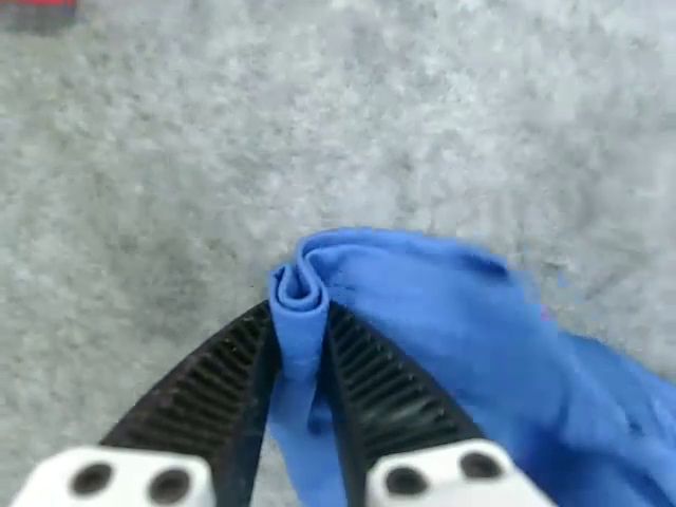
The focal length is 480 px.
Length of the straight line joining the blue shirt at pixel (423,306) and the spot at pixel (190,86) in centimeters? About 7.8 cm
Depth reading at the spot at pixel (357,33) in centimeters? About 10.3 cm
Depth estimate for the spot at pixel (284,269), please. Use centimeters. About 12.3 cm
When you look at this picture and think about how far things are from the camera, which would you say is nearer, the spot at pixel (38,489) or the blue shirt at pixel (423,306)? The spot at pixel (38,489)
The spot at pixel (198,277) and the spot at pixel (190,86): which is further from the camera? The spot at pixel (198,277)
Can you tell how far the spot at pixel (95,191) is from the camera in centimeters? About 12.0 cm
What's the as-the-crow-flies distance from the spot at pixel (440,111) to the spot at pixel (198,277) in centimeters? About 7.5 cm
